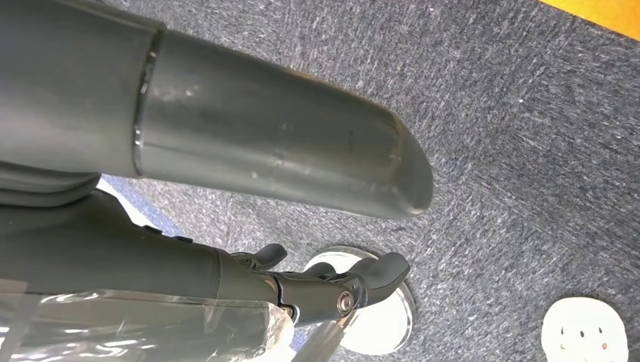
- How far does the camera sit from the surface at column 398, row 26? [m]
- 0.582 metres
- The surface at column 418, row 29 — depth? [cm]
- 56.7 centimetres
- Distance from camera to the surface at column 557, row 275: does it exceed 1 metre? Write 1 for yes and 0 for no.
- 0
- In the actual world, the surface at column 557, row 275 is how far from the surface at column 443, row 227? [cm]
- 21.3 centimetres
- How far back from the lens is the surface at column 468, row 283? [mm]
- 691 millimetres
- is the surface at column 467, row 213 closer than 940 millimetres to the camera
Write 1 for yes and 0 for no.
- 1
